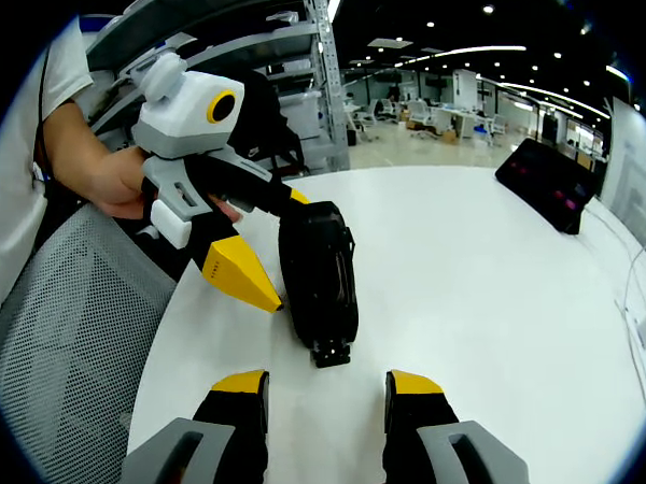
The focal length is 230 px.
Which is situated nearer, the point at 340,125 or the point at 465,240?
the point at 465,240

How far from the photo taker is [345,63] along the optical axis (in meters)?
4.327

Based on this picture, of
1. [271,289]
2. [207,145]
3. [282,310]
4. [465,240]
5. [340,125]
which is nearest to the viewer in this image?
[271,289]

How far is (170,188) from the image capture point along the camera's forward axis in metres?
0.115

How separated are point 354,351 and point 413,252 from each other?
0.132m

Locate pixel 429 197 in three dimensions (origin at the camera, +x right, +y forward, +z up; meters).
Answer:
(0.171, 0.338, 0.075)

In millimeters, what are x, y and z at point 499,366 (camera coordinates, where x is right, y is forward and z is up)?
(134, 115, -92)

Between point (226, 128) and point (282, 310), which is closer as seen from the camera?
point (226, 128)

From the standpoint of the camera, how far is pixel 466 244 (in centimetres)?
23.4

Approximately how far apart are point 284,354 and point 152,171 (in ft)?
0.543

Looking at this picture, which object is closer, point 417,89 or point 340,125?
point 340,125

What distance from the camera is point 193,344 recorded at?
176mm

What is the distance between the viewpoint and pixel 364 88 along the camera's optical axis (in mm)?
4668

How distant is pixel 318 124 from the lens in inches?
42.46

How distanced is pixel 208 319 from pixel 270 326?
7.1 cm

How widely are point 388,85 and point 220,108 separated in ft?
19.999

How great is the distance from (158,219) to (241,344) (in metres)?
0.123

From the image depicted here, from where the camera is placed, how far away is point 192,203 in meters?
0.122

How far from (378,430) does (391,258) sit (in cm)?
17.0

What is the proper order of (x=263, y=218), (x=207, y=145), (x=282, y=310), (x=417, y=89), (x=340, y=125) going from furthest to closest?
(x=417, y=89), (x=340, y=125), (x=263, y=218), (x=282, y=310), (x=207, y=145)

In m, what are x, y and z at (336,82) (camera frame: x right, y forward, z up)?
(0.049, 0.744, 0.639)

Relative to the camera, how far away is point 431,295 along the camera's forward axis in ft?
0.613

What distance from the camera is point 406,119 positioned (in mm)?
4193
